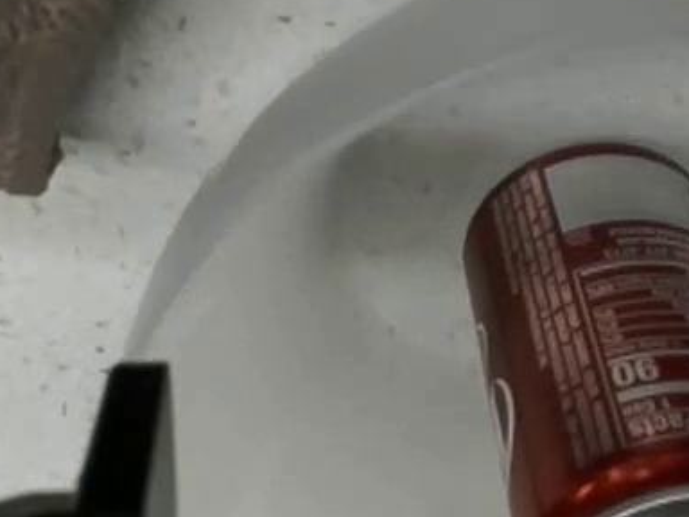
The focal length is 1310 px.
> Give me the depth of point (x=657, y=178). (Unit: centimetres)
28.4
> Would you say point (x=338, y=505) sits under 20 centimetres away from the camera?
no
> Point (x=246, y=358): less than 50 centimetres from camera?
yes
